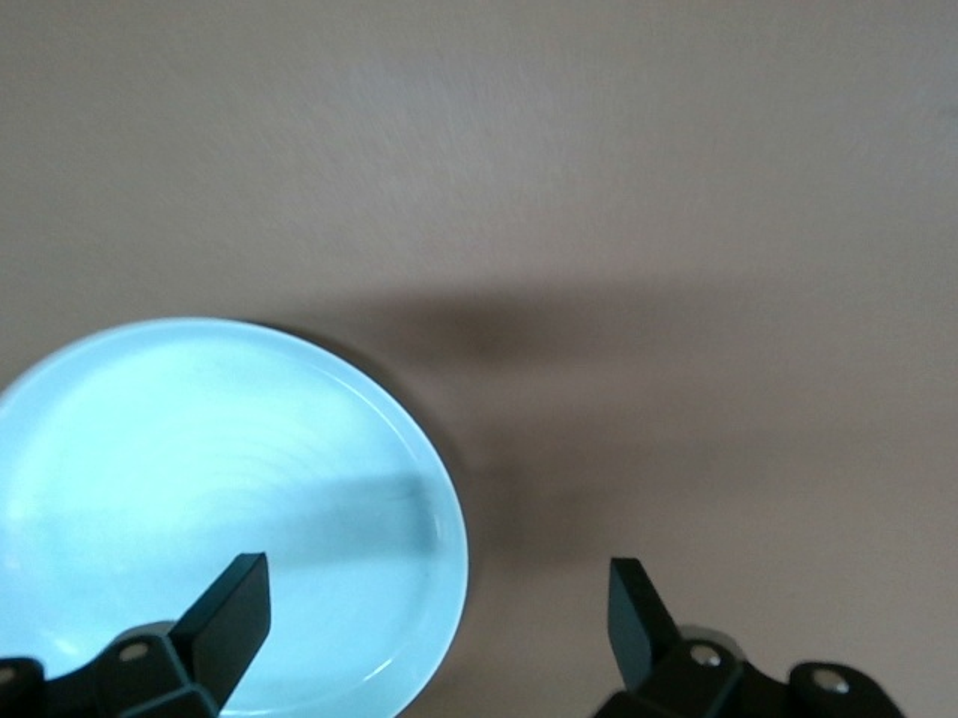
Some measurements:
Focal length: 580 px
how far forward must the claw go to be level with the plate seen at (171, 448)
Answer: 59 mm
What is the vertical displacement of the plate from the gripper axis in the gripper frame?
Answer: up 20 mm
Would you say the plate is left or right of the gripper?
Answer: left
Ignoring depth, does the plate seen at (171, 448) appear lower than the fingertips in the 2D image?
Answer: no
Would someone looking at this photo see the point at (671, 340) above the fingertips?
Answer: yes
